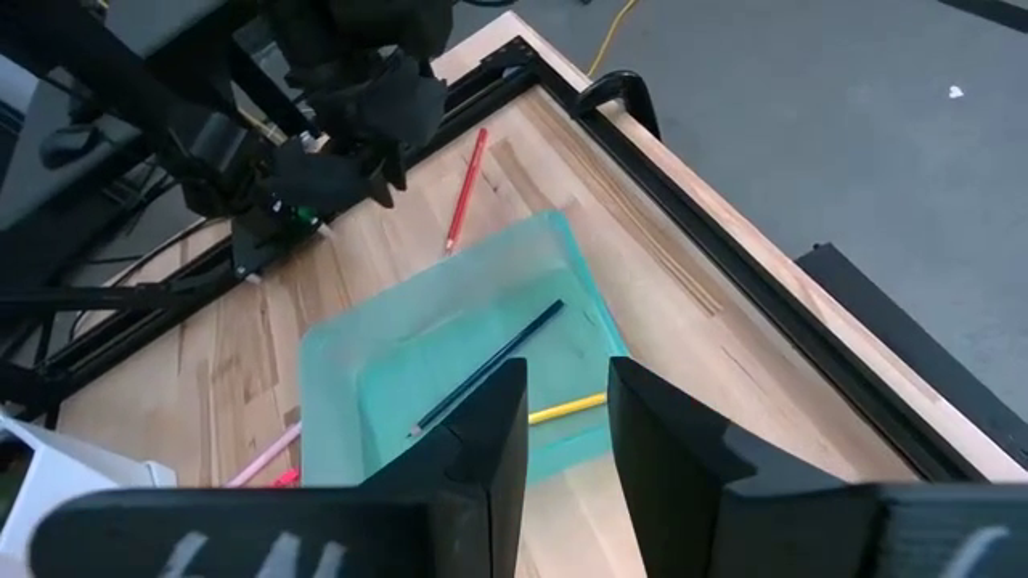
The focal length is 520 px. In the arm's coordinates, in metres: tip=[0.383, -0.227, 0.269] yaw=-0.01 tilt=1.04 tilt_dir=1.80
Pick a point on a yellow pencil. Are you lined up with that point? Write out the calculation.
Yellow pencil: pixel (564, 410)
Going straight down, the gripper lands at: (708, 570)
Gap right in the picture ≈ -0.085 m
Gap up in the picture ≈ 0.115 m
Picture right, in the arm's axes = (cos(yaw), sin(yaw)) = (cos(-0.01), sin(-0.01)) = (1.000, -0.010)
Picture up, in the arm's axes = (-sin(yaw), cos(yaw)) = (0.010, 1.000)
Move = gap right × picture right + gap up × picture up = -0.085 × (1.000, -0.010) + 0.115 × (0.010, 1.000) = (-0.084, 0.116) m
Goal = tip + move = (0.383, -0.227) + (-0.084, 0.116) = (0.299, -0.111) m
Distance to move = √((-0.084)² + 0.116²) = 0.143 m
Lined up (within 0.02 m)? 0.143 ≥ 0.02, so no
